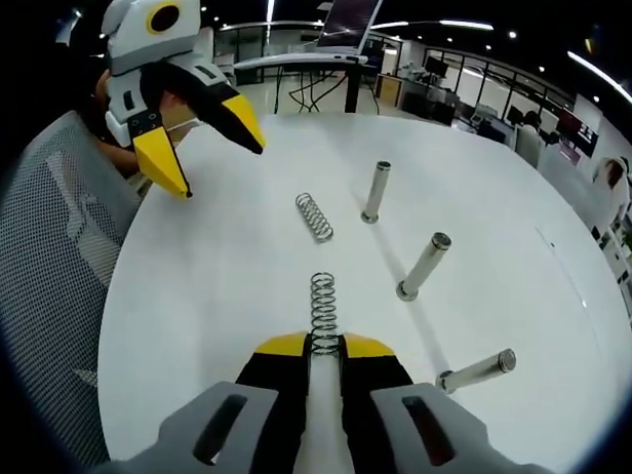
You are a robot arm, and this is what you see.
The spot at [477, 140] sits 53.2 centimetres from the camera.
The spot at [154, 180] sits 9.3 centimetres from the camera.
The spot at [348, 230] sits 18.8 centimetres from the camera.
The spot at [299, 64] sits 32.0 centimetres from the camera.
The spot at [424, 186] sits 25.3 centimetres from the camera.
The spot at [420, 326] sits 12.8 centimetres from the camera.
